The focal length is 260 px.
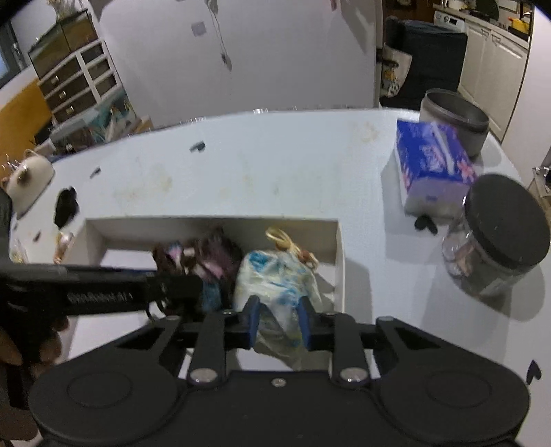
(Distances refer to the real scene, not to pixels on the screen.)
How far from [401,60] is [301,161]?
0.881 meters

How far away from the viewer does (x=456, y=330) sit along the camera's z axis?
180 millimetres

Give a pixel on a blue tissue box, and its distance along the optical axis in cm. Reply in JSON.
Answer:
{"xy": [430, 165], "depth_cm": 21.6}

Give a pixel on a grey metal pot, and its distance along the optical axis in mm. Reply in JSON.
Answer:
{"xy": [454, 116], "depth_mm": 253}

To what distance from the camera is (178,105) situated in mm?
1020

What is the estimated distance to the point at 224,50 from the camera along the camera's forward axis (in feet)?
2.615

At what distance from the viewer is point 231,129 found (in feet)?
1.317

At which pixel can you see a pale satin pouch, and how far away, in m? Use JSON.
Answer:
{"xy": [275, 275], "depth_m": 0.164}

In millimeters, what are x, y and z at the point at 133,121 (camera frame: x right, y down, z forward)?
(-751, -599, 1045)

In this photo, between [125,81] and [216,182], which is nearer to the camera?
[216,182]

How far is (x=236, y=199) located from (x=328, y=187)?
0.111m

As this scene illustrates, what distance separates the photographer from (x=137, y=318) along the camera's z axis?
0.759ft

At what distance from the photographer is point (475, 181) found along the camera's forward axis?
0.173 metres

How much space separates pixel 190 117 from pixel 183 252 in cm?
111.3

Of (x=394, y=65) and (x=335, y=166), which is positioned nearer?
(x=335, y=166)

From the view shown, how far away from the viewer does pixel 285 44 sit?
762 mm

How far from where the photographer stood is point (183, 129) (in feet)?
1.434

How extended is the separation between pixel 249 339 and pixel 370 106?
1.126m

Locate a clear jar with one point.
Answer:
(496,248)

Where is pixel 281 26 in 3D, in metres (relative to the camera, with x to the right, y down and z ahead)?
(0.000, -0.779, 0.698)

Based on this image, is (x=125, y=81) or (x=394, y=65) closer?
(x=394, y=65)
